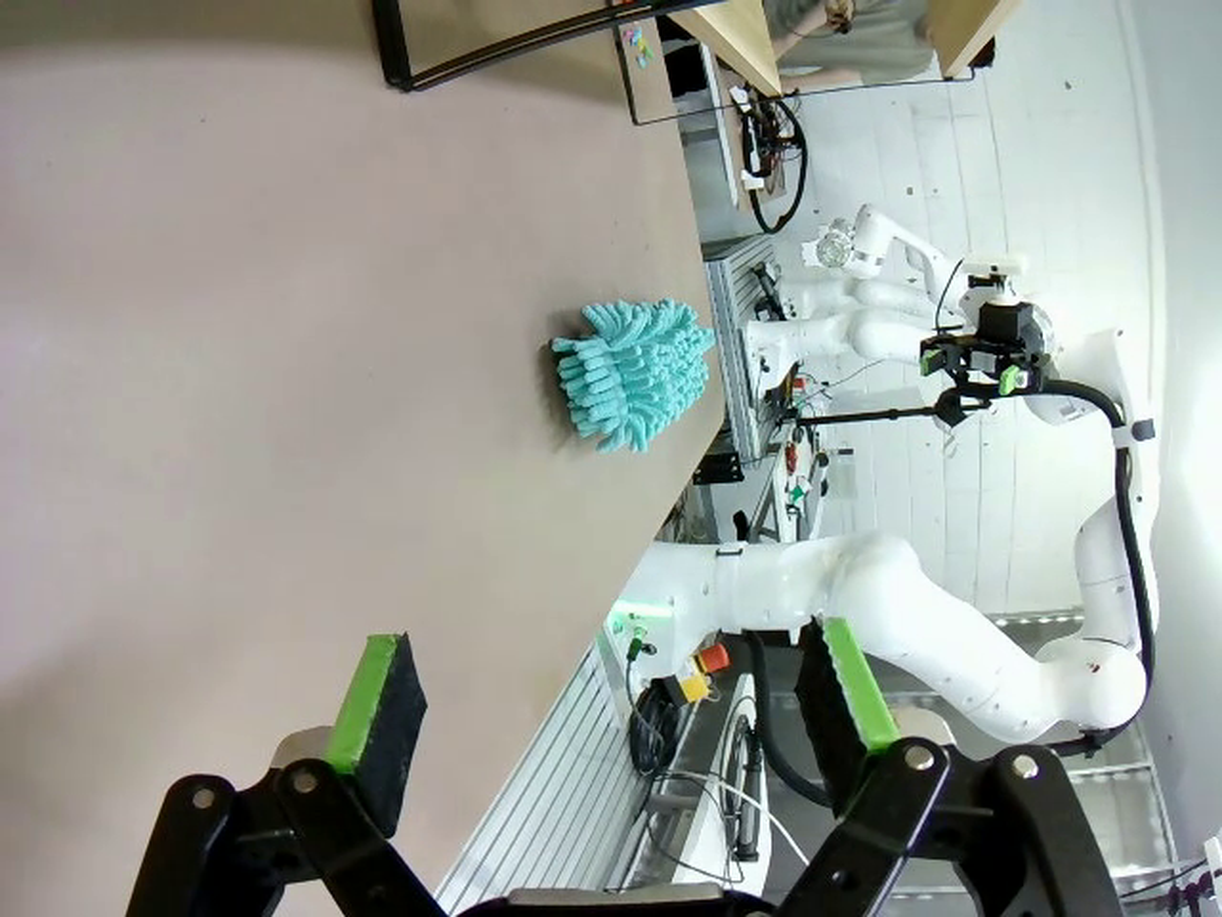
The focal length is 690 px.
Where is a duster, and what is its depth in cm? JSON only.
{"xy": [631, 375], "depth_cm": 49.0}
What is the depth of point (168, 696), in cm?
19.8
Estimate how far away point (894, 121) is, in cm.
280.1
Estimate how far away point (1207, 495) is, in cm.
237.8
